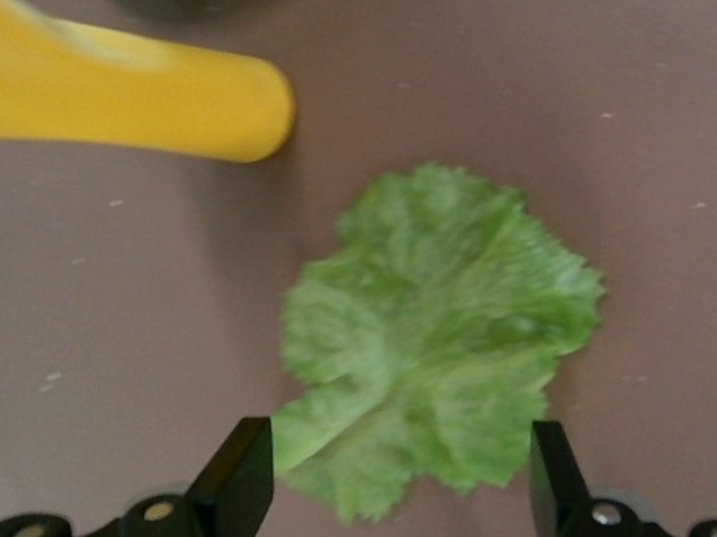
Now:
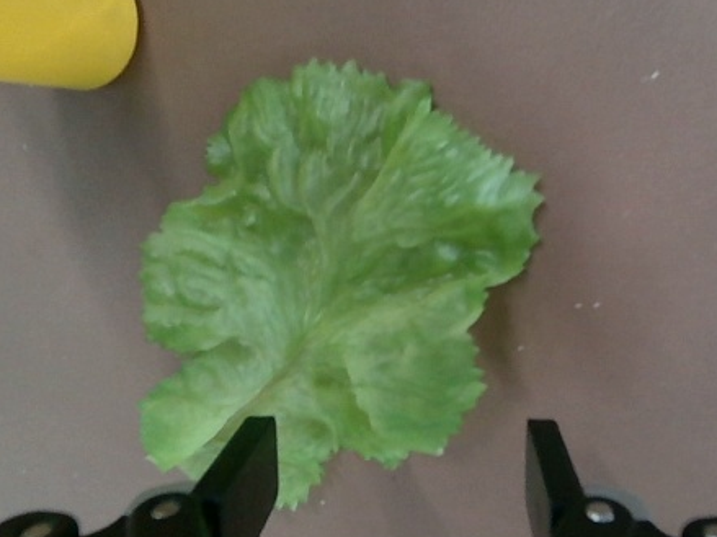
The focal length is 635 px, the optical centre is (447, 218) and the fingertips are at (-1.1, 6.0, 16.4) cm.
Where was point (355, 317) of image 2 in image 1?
[445, 368]
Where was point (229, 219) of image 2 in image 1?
[349, 279]
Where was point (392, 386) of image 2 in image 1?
[474, 427]
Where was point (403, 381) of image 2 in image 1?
[484, 424]
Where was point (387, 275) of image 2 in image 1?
[475, 337]
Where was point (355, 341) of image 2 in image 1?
[445, 388]
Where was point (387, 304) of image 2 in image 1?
[473, 360]
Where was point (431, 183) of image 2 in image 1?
[520, 272]
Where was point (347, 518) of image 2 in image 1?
[416, 532]
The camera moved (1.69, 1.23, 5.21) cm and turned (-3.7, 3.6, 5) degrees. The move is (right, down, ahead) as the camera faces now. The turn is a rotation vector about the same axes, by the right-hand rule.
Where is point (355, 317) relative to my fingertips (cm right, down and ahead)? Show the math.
Same point in image 1: (445, 368)
Lens distortion: small
Corrected for the turn = (445, 368) rotated by (3.7, -3.6, -5) degrees = (417, 327)
Shift in x = 417 - 355 = 62 px
Pixels from centre = 417 - 447 = -30 px
Depth = (focal length · move right - pixels from centre · move ahead) / shift = (635 · 1.69 - (-30) · 5.21) / 62 = (1073.15 - (-156.3)) / 62 = 1229.45 / 62 = 19.8 cm
Right of the camera = (x - centre x) · depth / focal length = (355 - 447) · 19.8 / 635 = -2.9 cm
Down from the camera = (y - centre y) · depth / focal length = (317 - 218) · 19.8 / 635 = 3.1 cm
From the fingertips = (right, down, depth) - fingertips = (-2.9, 3.1, 19.8) - (-1.1, 6.0, 16.4) = (-1.8, -2.9, 3.4) cm
Between the fingers? no
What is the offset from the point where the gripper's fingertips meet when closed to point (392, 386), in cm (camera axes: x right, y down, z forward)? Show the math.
Same point in image 1: (474, 427)
Lens distortion: small
Corrected for the turn = (474, 427) rotated by (3.7, -3.6, -5) degrees = (450, 381)
Shift in x = 450 - 392 = 58 px
Pixels from centre = 450 - 447 = 3 px
Depth = (focal length · move right - pixels from centre · move ahead) / shift = (635 · 1.69 - 3 · 5.21) / 58 = (1073.15 - 15.63) / 58 = 1057.52 / 58 = 18.2 cm
Right of the camera = (x - centre x) · depth / focal length = (392 - 447) · 18.2 / 635 = -1.6 cm
Down from the camera = (y - centre y) · depth / focal length = (386 - 218) · 18.2 / 635 = 4.8 cm
From the fingertips = (right, down, depth) - fingertips = (-1.6, 4.8, 18.2) - (-1.1, 6.0, 16.4) = (-0.5, -1.2, 1.8) cm
Between the fingers? no
